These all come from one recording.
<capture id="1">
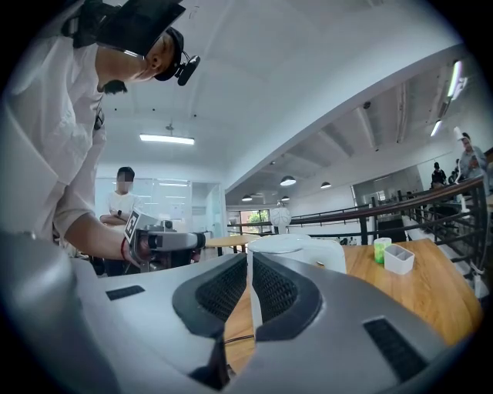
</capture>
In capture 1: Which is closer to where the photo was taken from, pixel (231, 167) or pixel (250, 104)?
pixel (250, 104)
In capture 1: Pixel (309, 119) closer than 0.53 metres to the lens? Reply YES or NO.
NO
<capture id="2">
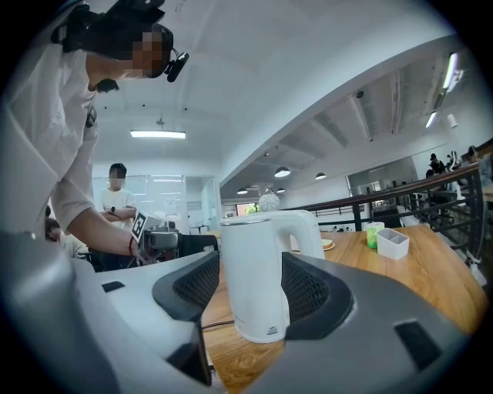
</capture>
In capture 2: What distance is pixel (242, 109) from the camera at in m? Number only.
2.50
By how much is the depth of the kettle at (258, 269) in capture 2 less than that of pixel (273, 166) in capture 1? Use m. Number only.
5.15
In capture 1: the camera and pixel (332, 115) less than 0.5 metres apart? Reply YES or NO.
NO
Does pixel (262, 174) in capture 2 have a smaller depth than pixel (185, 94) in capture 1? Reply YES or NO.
NO
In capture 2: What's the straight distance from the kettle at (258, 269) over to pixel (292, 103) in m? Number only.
1.99
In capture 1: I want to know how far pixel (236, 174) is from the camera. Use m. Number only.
3.23
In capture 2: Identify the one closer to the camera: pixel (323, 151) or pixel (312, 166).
pixel (323, 151)
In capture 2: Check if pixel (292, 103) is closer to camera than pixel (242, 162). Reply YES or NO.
YES
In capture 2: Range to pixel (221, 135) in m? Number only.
3.60
